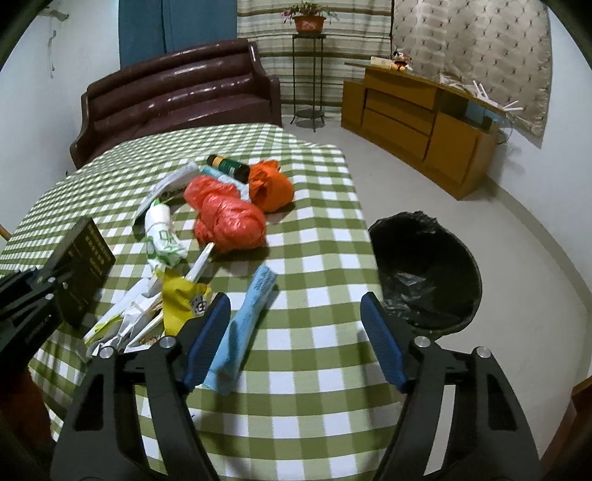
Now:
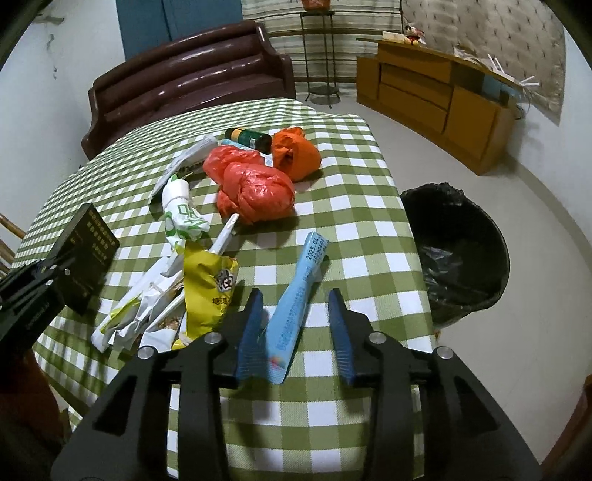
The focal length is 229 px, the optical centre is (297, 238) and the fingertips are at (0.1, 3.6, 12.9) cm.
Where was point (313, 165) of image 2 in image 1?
[286, 198]
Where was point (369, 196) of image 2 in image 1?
[337, 229]
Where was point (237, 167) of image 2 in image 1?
[214, 199]
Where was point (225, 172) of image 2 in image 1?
[204, 203]
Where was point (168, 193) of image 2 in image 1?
[150, 218]
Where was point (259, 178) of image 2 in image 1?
[234, 212]
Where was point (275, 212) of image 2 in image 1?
[247, 244]
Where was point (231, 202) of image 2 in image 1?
[207, 232]
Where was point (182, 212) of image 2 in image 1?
[163, 238]
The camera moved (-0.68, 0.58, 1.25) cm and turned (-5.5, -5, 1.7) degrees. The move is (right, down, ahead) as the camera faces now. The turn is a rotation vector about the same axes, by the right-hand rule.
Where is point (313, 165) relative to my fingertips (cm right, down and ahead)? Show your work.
Same point in image 1: (286, 198)
Lens distortion: too large to triangulate
Depth by eye: about 17.4 cm
Right of the camera: about 1.2 cm
Down from the camera: about -5.8 cm
From the fingertips = (right, down, depth) - fingertips = (1.2, -5.8, 17.4) - (0.1, 3.6, 12.9) = (1.1, -9.4, 4.5) cm
Is that point where the fingertips would close? no
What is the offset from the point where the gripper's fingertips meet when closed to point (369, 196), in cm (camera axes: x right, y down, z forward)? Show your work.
Same point in image 1: (337, 229)
Lens distortion: too large to triangulate
Depth by eye: about 15.9 cm
Right of the camera: about 5.2 cm
Down from the camera: about -3.1 cm
From the fingertips = (right, down, depth) - fingertips = (5.2, -3.1, 15.9) - (0.1, 3.6, 12.9) = (5.1, -6.7, 3.0) cm
Is that point where the fingertips would close? no
